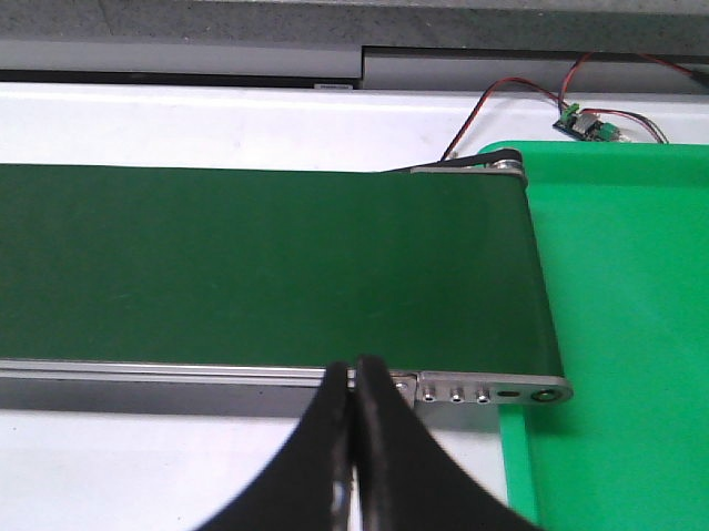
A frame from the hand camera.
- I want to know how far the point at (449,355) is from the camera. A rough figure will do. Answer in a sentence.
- The point at (449,355) sits 12in from the camera.
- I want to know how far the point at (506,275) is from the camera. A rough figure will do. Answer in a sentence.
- The point at (506,275) sits 13in from the camera.
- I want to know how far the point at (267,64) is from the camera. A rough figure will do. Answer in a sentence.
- The point at (267,64) sits 21in from the camera.
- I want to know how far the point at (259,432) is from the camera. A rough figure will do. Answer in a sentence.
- The point at (259,432) sits 13in from the camera.
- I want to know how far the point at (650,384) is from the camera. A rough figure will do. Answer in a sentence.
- The point at (650,384) sits 14in from the camera.
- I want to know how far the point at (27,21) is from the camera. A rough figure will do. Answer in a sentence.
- The point at (27,21) sits 19in from the camera.
